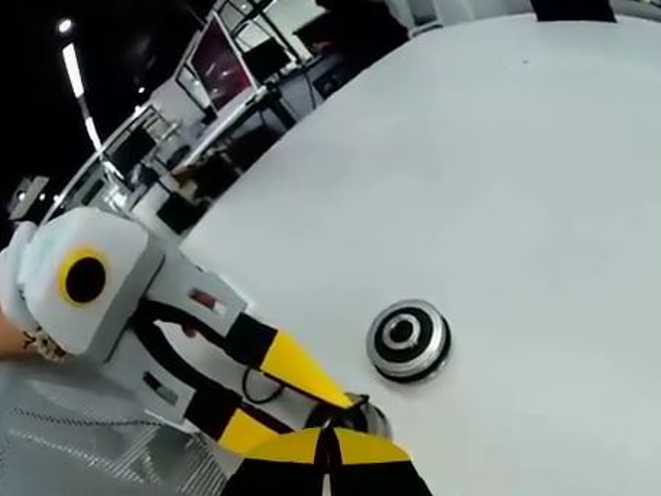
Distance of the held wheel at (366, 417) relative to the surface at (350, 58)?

223.2 cm

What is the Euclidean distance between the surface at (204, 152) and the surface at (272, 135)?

187.0 cm

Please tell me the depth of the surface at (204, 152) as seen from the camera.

60.7 cm

